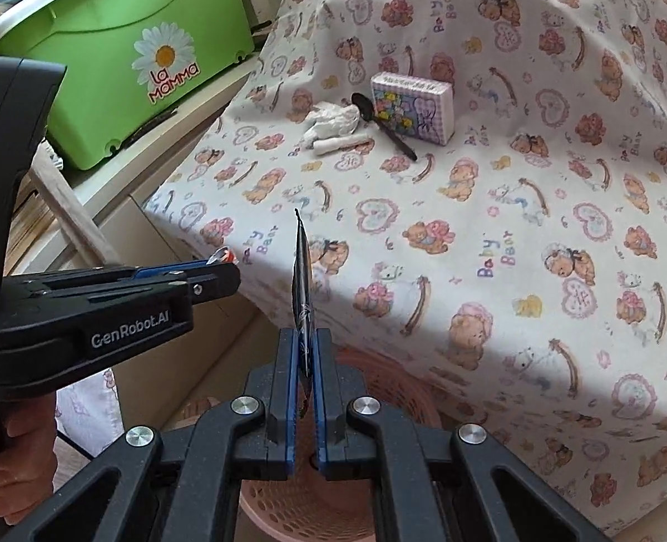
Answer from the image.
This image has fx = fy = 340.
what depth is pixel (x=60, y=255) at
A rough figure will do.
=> 33 centimetres
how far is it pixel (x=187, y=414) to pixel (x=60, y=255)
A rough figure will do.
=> 38 centimetres
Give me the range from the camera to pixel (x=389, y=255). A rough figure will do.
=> 22 centimetres
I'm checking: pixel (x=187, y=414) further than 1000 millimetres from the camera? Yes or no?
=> no
